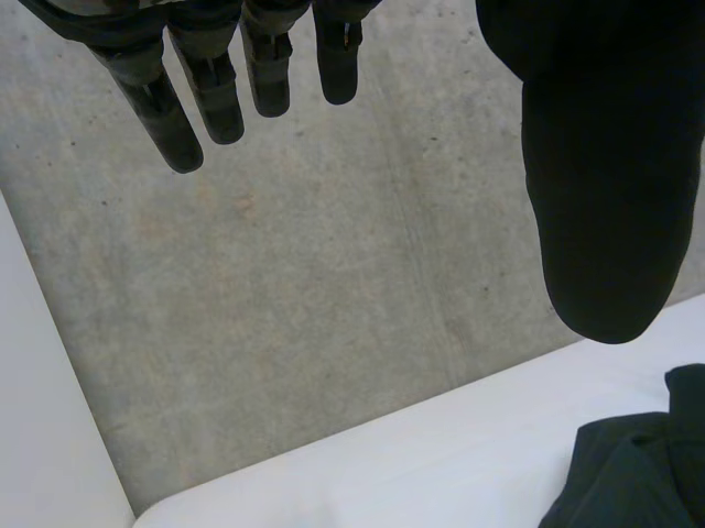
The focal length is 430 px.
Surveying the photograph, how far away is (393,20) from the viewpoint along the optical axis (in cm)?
68.3

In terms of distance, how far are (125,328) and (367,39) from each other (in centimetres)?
58.8

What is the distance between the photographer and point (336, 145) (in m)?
0.685

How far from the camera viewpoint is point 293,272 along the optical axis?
0.693m

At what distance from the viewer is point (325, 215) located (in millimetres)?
693

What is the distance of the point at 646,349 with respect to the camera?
704mm

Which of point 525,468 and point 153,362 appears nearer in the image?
point 525,468

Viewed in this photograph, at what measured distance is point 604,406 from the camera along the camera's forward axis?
59.0cm

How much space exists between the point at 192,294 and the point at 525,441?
0.524 m

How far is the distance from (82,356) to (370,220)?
0.491m

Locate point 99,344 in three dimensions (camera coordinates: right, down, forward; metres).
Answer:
(-0.386, 0.118, 0.653)

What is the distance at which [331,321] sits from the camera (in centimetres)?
71.2

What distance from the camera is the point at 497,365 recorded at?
774 mm

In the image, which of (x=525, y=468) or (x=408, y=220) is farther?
(x=408, y=220)

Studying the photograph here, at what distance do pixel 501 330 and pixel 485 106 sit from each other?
1.278 feet

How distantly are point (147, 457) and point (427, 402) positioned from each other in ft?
1.527

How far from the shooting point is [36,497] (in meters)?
0.497

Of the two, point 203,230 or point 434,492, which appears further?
point 203,230

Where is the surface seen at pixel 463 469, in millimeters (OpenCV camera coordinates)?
(141, 260, 554)

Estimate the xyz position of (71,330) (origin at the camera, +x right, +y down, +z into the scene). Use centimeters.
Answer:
(-42.4, 9.5, 64.4)

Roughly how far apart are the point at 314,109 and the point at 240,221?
0.210 meters
